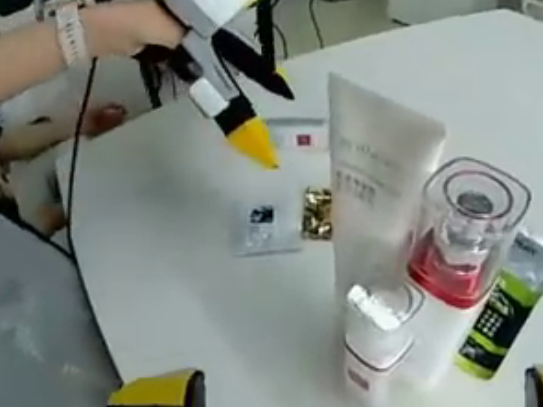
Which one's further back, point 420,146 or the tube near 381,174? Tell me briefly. My answer is the tube near 381,174.
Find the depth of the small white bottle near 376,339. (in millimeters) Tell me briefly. It's about 158 mm away.
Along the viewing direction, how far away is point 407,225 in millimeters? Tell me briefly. Its depth is about 162 mm.
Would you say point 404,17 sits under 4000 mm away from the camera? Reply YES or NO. YES.
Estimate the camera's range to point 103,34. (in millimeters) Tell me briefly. I'd say 278 mm.
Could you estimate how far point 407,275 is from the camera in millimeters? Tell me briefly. Depth: 162 mm.
